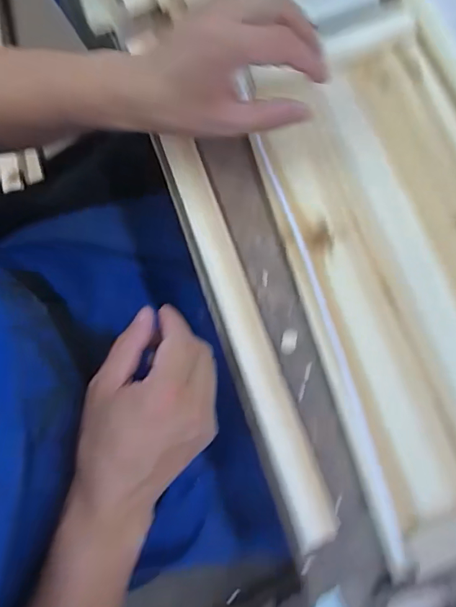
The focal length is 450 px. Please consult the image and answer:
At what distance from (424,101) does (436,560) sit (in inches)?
14.33

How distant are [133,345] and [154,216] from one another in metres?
0.224

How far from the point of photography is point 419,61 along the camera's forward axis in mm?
367

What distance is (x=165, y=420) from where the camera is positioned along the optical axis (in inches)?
12.19

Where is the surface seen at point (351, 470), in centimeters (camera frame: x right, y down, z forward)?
(9.8, 12.7, 34.5)

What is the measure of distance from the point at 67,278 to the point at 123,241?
7.5 cm

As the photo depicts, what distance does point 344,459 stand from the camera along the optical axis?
0.347m

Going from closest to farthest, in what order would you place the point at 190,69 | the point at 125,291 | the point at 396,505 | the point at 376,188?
the point at 190,69, the point at 396,505, the point at 376,188, the point at 125,291

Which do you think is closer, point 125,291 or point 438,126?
point 438,126

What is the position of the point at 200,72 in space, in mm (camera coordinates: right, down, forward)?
(-16, -160, 300)

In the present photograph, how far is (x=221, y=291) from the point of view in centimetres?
38.1

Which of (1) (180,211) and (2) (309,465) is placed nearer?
(2) (309,465)

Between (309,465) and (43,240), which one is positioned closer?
(309,465)

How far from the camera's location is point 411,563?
0.320 meters

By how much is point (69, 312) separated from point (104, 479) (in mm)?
161

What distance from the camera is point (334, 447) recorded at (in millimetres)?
350

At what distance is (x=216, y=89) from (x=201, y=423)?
0.772ft

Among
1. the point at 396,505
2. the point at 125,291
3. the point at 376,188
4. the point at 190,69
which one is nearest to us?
the point at 190,69

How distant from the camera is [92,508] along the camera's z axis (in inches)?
12.48

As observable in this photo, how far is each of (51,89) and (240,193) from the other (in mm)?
161

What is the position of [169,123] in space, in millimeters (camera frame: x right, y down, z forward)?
(-40, -135, 327)

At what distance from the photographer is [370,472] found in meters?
0.340

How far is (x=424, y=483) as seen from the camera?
13.01 inches
